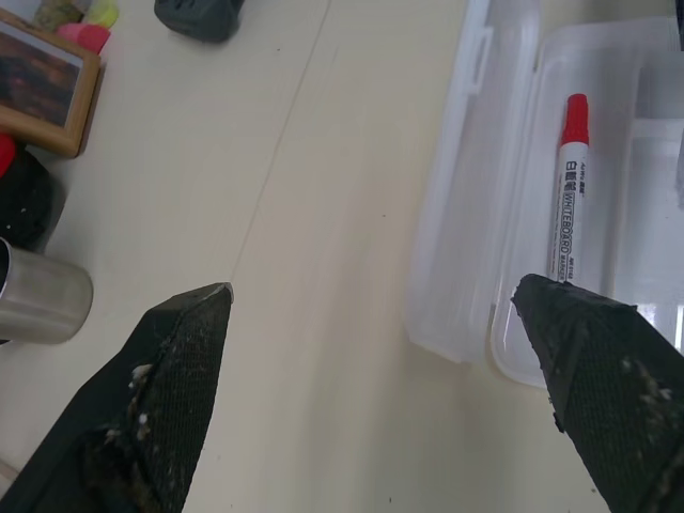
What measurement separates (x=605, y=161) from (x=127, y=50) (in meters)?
0.502

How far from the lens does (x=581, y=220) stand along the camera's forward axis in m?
0.218

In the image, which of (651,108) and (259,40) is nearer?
(651,108)

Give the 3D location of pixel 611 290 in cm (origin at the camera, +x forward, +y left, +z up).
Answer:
(20.4, -13.3, -1.5)

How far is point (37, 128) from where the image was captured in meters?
0.425

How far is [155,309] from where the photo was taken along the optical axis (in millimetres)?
80

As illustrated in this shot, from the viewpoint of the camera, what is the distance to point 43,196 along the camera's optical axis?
40.9cm

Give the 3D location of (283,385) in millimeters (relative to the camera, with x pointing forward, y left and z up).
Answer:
(263, 33, -77)

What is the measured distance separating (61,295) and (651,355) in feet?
1.291

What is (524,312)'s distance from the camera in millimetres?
99

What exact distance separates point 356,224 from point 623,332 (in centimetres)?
21.4

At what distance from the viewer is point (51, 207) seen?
423mm

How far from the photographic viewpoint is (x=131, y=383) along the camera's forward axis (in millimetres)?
62

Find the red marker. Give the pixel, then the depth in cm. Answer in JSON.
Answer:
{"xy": [569, 203], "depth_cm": 21.6}

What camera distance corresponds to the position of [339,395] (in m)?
0.247

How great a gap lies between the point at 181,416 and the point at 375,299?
0.190m

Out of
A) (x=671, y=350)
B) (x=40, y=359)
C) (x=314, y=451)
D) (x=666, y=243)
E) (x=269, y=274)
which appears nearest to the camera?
(x=671, y=350)

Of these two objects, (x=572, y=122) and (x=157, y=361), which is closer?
(x=157, y=361)
